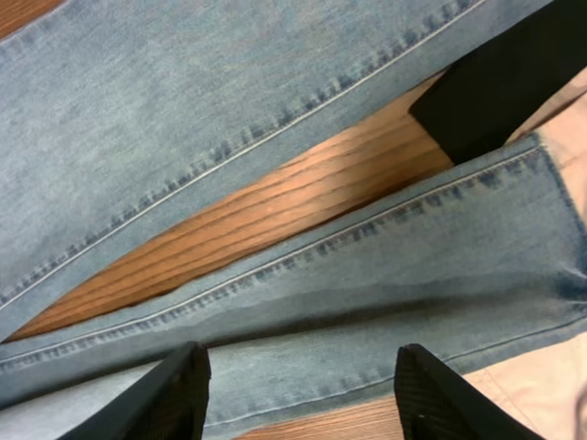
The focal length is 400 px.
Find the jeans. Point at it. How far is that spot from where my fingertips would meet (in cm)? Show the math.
Where the fingertips would meet: at (300, 363), depth ~ 9.5 cm
Jeans: at (464, 269), depth ~ 27.0 cm
Ahead = object depth - fingertip depth = 27.0 - 9.5 = 17.5 cm
Right of the fingertips ~ 11.2 cm
Down from the fingertips ~ 0.0 cm
Distance = sqrt(ahead**2 + right**2 + down**2) = sqrt(17.5**2 + 11.2**2 + 0.0**2) = 20.8 cm
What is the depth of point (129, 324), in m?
0.338
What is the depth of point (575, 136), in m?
0.225
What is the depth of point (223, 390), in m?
0.323
